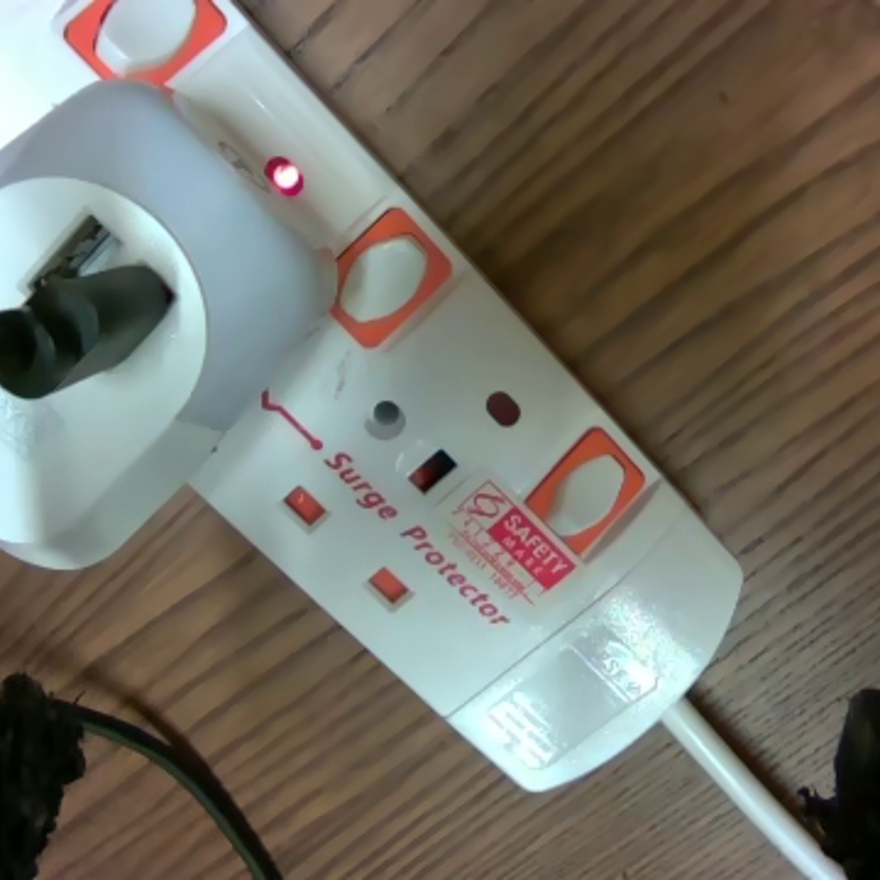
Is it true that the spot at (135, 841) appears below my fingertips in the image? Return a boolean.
True
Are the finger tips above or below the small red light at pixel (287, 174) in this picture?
Below
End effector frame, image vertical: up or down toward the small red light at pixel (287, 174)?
Up
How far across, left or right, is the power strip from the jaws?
0.2 in to the left
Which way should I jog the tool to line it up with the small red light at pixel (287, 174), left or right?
Left
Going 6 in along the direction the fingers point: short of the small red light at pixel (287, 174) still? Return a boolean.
False
